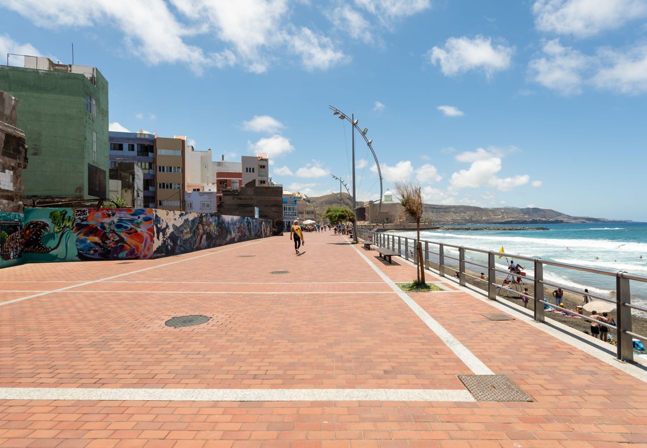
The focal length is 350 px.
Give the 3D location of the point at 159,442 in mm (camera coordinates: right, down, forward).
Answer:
(-1298, 1727, 2781)

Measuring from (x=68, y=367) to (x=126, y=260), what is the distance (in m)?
13.9

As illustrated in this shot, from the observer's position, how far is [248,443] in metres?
2.75

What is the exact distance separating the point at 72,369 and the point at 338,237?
38.9 metres

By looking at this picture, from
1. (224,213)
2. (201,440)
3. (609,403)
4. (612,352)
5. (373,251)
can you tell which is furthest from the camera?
(224,213)

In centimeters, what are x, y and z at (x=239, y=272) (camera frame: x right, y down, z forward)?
(-296, 171, 1241)

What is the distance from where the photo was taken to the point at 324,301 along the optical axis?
7.66 metres

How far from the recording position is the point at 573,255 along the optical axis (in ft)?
155

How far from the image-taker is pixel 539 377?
154 inches

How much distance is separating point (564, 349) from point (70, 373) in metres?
6.22

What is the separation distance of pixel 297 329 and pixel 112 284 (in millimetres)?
7056

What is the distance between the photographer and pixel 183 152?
6694 centimetres

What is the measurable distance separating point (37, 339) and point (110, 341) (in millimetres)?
1144

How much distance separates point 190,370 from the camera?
4102 millimetres

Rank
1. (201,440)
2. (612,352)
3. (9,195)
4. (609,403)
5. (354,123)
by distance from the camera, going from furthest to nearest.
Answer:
(354,123)
(9,195)
(612,352)
(609,403)
(201,440)

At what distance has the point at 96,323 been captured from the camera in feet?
19.7

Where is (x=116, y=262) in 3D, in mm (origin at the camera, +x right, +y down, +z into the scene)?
(-9484, 1742, 16078)

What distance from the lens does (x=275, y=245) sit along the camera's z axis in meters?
28.4

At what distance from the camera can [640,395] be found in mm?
3484

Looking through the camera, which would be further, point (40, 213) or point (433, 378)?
point (40, 213)

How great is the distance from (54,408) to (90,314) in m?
3.82

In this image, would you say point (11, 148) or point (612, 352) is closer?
point (612, 352)

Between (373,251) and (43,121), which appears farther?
(43,121)
